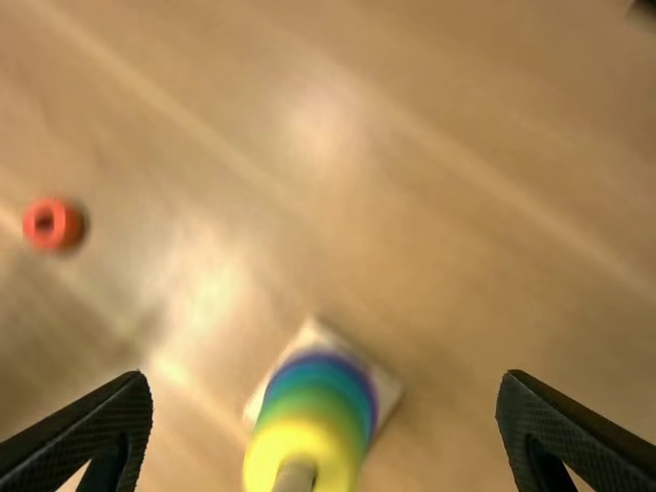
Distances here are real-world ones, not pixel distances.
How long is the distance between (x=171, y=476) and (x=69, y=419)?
0.279m

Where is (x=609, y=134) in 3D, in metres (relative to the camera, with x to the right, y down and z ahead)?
(0.224, -0.088, 0.306)

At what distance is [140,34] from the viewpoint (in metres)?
0.348

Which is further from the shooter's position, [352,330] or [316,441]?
[352,330]

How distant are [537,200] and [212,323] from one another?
0.882 ft

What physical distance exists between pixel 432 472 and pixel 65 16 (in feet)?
1.610

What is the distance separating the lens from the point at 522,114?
12.32 inches

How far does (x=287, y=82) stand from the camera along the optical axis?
1.088 ft

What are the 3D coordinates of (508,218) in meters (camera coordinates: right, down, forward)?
(0.144, -0.022, 0.304)

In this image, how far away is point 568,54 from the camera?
316mm

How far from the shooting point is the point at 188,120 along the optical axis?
0.334m

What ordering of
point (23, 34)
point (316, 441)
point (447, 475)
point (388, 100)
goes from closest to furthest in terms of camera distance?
point (316, 441)
point (447, 475)
point (388, 100)
point (23, 34)

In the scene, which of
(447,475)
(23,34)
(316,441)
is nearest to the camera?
(316,441)

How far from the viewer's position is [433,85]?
1.055ft

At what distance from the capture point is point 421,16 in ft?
1.082

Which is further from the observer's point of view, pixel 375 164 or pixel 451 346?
pixel 375 164

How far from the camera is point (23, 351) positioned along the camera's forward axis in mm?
319

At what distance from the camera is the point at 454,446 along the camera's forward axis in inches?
11.27

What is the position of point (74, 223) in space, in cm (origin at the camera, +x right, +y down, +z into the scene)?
(-20.1, -1.9, 32.1)

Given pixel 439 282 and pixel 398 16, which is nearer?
pixel 439 282

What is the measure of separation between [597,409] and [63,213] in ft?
1.403

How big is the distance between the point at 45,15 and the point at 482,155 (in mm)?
404
